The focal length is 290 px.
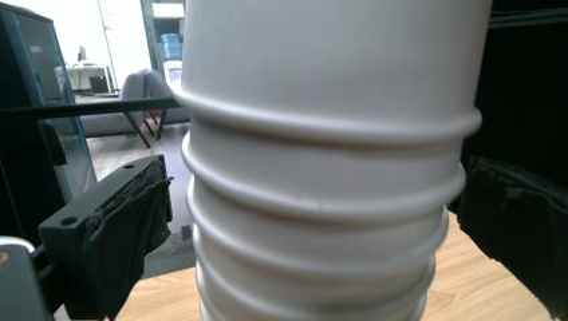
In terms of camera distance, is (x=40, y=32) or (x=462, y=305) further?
(x=40, y=32)

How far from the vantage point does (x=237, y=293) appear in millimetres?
65

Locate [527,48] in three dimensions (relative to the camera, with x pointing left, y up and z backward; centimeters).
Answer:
(-87.6, 40.3, -103.7)

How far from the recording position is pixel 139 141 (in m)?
3.320

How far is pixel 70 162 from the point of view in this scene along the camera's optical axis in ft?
4.714

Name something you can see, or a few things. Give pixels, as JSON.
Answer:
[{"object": "glass-fronted cabinet", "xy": [46, 72]}]

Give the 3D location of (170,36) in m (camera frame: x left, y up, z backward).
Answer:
(1.703, 1.877, -4.374)

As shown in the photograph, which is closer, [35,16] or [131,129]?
[35,16]

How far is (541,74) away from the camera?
100.4cm

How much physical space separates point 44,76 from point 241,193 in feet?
5.290

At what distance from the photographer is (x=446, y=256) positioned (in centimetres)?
44.8

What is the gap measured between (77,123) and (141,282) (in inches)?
62.87

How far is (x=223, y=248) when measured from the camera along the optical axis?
6.2cm

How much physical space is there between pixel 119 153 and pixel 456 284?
10.467ft

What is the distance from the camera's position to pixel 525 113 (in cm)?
106.6

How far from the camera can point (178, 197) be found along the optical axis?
2068mm

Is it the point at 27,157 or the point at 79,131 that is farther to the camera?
the point at 79,131

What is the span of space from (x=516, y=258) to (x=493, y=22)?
55.71 inches
